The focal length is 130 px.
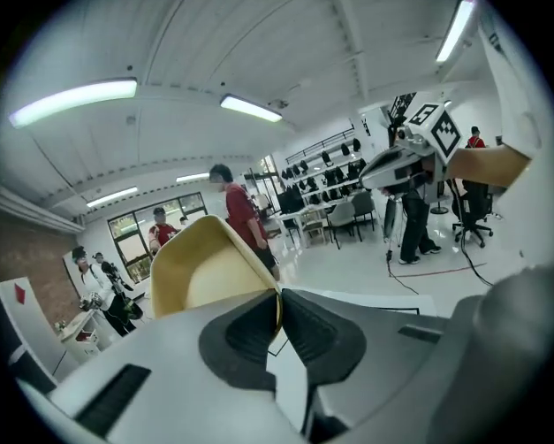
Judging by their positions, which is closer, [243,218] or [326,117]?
[243,218]

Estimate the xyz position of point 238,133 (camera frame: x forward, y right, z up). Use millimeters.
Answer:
(2738, -910, 2067)

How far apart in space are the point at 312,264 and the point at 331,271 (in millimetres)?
428

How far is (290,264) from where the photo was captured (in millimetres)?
2501

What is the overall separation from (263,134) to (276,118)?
1.272 metres

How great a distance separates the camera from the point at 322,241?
2.903 metres

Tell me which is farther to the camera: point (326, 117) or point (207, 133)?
point (326, 117)

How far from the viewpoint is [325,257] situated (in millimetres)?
2270

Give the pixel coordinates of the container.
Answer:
[208, 268]

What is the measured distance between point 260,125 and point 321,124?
5.352ft

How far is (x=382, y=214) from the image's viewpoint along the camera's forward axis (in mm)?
2590

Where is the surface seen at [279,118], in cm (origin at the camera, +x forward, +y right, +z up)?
(208.2, 4.9, 190.2)

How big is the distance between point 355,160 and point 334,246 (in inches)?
72.46

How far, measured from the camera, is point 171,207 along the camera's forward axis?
4.021 m

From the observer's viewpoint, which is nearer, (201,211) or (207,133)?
(207,133)

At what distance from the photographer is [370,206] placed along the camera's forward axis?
222.9 centimetres

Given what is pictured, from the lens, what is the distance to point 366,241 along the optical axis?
2167mm

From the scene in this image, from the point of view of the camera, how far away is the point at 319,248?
269.4 centimetres
